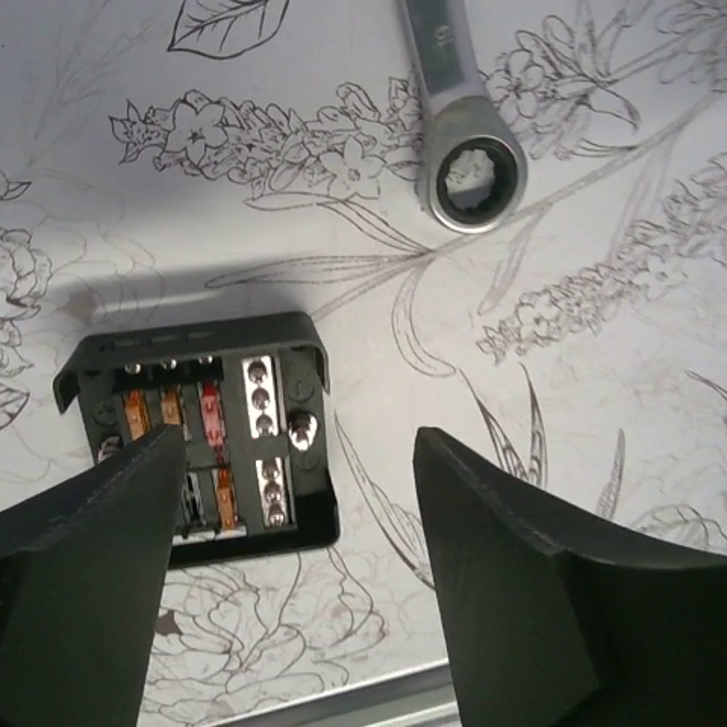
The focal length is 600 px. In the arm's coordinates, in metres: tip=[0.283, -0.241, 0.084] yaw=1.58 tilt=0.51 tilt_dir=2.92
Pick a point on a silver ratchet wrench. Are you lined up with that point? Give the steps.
Silver ratchet wrench: at (474, 162)
Spot straight below the gripper: (263, 361)
Error right in the picture: about 0.078 m
Error up in the picture: about 0.061 m
Picture right, in the arm's axes = (cos(yaw), sin(yaw)) = (cos(1.58), sin(1.58)) = (-0.009, 1.000)
Picture up, in the arm's axes = (-sin(yaw), cos(yaw)) = (-1.000, -0.009)
Move = error right * picture right + error up * picture up = 0.078 * (-0.009, 1.000) + 0.061 * (-1.000, -0.009) = (-0.062, 0.077) m
Goal = tip + move = (0.283, -0.241) + (-0.062, 0.077) = (0.221, -0.164) m
Distance to move = sqrt((-0.062)^2 + 0.077^2) = 0.099 m
Lined up (within 0.02 m)? 0.099 >= 0.02, so no
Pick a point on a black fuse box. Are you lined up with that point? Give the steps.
Black fuse box: at (243, 382)
Spot straight below the gripper: (263, 361)
Error right in the picture: about -0.007 m
Error up in the picture: about -0.007 m
Picture right, in the arm's axes = (cos(yaw), sin(yaw)) = (cos(1.58), sin(1.58)) = (-0.009, 1.000)
Picture up, in the arm's axes = (-sin(yaw), cos(yaw)) = (-1.000, -0.009)
Move = error right * picture right + error up * picture up = -0.007 * (-0.009, 1.000) + (-0.007) * (-1.000, -0.009) = (0.007, -0.007) m
Goal = tip + move = (0.283, -0.241) + (0.007, -0.007) = (0.290, -0.248) m
Distance to move = sqrt(0.007^2 + (-0.007)^2) = 0.010 m
Lined up (within 0.02 m)? 0.010 < 0.02, so yes
